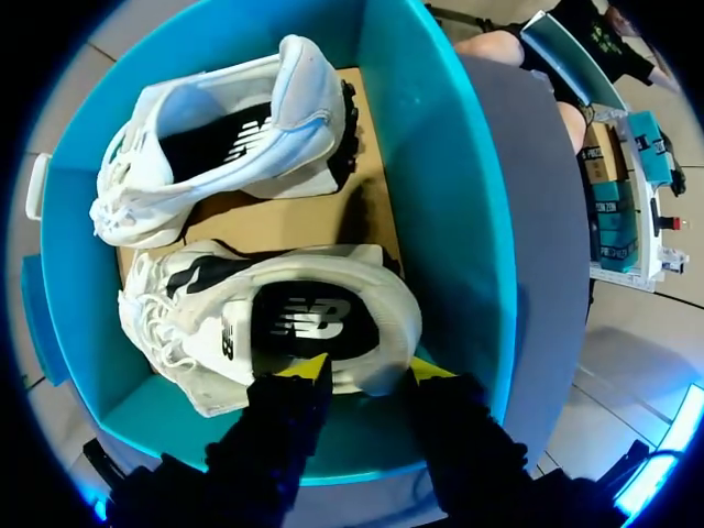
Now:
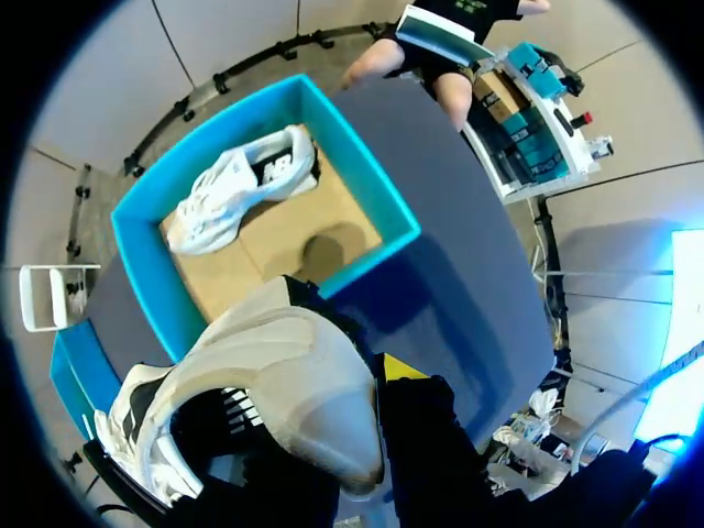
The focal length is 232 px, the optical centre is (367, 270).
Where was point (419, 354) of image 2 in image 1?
hidden
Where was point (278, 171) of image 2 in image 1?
[261, 140]
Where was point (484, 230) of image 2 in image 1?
[554, 346]
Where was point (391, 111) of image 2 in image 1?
[512, 112]
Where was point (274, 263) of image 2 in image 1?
hidden
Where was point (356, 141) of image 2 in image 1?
[479, 134]
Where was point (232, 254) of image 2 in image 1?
hidden
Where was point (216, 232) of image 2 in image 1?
[136, 232]
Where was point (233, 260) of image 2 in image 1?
hidden
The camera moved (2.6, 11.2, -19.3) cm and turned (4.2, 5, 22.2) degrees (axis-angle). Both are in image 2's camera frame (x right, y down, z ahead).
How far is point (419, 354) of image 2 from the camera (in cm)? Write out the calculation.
In image 1: hidden, so can't triangulate
Depth ≈ 43.2 cm
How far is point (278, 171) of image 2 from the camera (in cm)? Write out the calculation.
In image 1: (261, 140)
Lens distortion: too large to triangulate
Depth ≈ 32.3 cm
